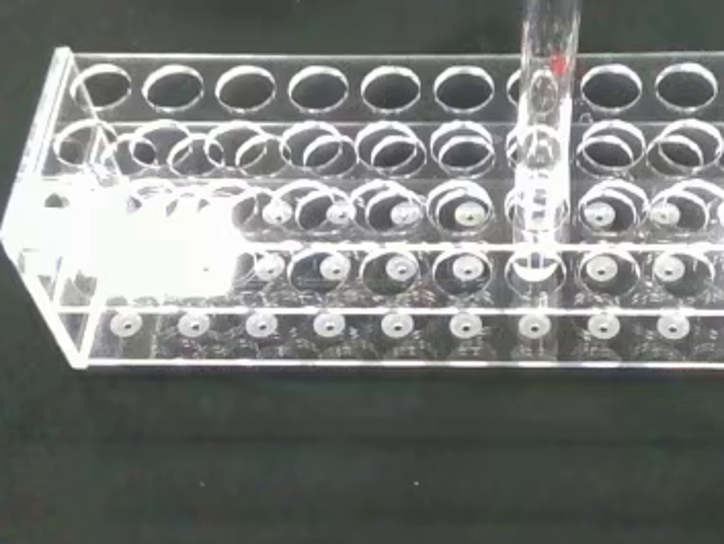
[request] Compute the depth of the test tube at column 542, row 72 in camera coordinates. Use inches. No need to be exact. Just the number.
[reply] 14
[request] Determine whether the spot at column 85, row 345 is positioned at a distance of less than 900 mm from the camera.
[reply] yes
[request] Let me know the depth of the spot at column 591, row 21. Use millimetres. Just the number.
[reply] 521
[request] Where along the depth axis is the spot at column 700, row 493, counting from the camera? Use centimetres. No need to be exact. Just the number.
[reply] 39
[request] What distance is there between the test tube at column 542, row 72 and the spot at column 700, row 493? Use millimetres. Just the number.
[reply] 143
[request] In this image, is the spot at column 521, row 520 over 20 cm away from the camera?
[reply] yes
